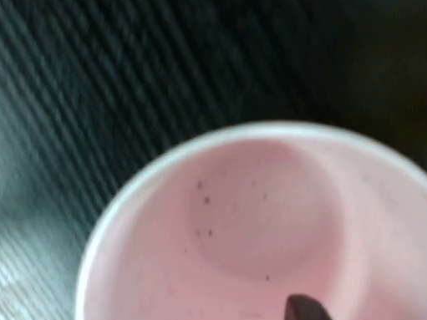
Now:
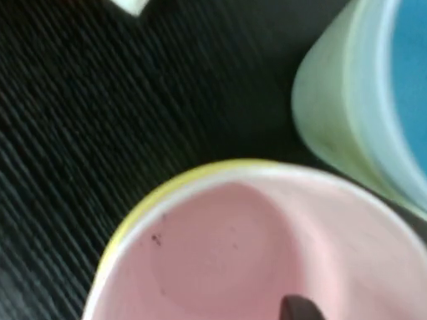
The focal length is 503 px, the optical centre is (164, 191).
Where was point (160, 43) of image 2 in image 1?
out of view
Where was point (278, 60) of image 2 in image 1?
out of view
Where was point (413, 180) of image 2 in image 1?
out of view
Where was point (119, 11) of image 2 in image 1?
out of view
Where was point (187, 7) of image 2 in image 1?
out of view
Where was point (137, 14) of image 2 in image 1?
out of view
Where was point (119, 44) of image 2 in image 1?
out of view
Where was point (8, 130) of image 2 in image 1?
out of view
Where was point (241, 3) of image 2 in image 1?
out of view
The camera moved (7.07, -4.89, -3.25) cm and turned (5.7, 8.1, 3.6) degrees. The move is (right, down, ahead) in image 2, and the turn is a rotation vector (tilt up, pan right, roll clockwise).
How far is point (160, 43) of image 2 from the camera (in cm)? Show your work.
Same point in image 1: out of view, so can't triangulate
Estimated depth ≈ 19.8 cm
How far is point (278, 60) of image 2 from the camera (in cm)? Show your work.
Same point in image 1: out of view, so can't triangulate
Estimated depth ≈ 20.0 cm
